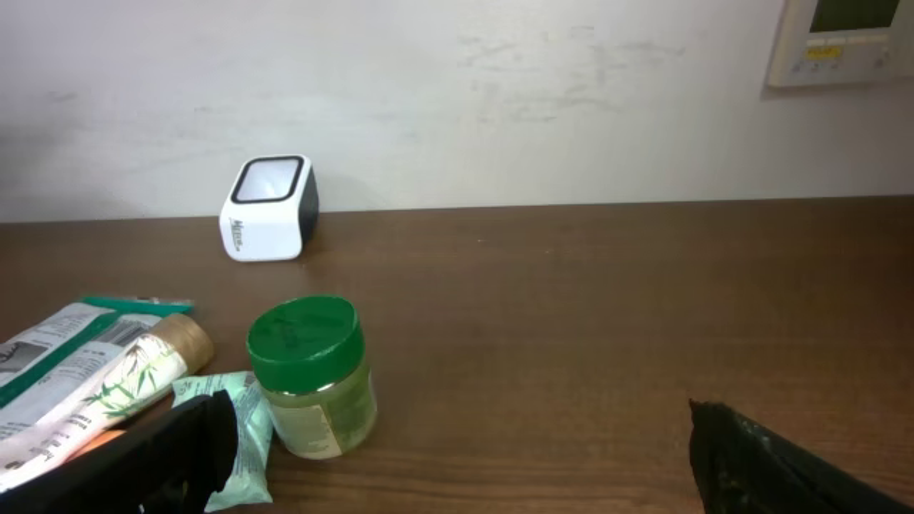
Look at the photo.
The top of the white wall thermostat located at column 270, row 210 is nine centimetres above the tabletop.
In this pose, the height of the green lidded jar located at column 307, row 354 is nine centimetres.
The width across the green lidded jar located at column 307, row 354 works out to six centimetres.
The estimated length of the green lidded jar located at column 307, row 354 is ten centimetres.
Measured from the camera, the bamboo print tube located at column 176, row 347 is thirty-four centimetres away.
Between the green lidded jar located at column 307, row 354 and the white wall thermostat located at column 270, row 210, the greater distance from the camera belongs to the white wall thermostat.
